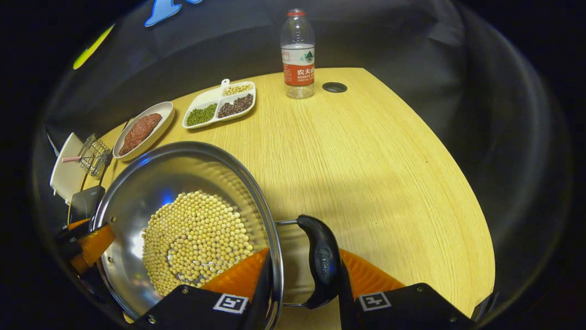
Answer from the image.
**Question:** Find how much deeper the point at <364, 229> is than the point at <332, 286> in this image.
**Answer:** 73 mm

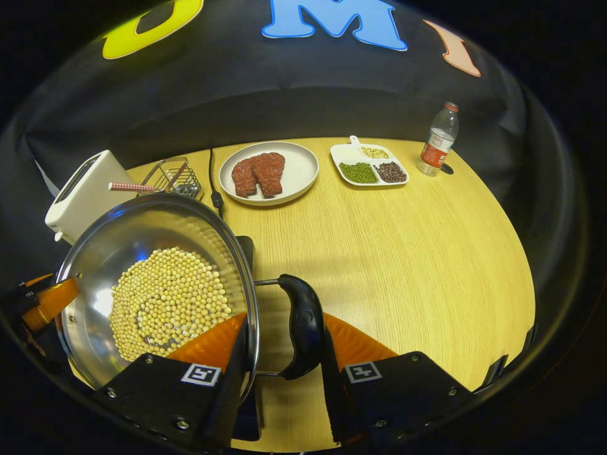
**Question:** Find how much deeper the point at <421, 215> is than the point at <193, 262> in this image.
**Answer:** 152 mm

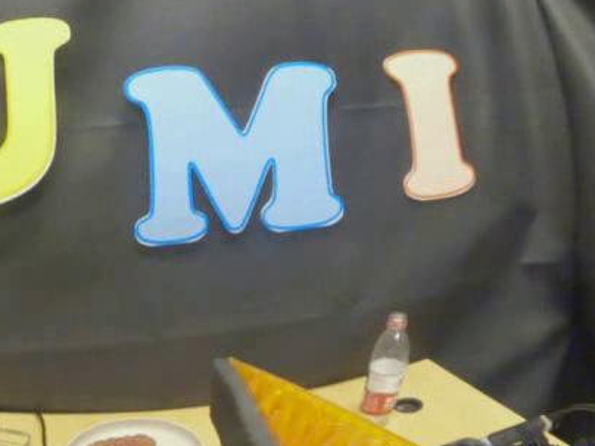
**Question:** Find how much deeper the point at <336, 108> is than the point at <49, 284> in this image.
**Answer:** 180 mm

